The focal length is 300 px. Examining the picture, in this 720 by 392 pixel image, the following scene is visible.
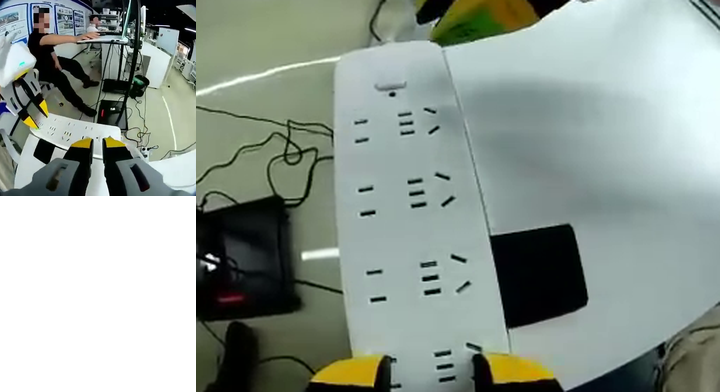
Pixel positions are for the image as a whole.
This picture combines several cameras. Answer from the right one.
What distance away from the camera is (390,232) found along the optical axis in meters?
0.136

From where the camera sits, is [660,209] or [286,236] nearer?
[660,209]

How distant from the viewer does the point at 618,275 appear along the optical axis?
165 mm

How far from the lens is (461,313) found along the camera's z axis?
0.415ft

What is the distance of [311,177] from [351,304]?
0.906m

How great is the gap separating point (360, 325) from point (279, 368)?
879 millimetres

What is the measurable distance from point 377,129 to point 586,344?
172 millimetres

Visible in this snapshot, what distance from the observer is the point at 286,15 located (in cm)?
120.0

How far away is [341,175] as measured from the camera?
0.474ft

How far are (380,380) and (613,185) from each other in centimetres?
18.8

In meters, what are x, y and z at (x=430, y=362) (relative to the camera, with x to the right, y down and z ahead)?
(-0.011, 0.075, 0.116)

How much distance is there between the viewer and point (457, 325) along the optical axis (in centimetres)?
12.4

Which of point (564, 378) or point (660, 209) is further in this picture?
point (660, 209)

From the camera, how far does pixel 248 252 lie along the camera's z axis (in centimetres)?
71.6

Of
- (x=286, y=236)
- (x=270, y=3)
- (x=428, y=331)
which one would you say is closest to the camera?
(x=428, y=331)

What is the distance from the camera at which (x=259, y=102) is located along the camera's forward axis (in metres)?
0.969

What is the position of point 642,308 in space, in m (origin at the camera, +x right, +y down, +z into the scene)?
(0.126, 0.072, 0.160)
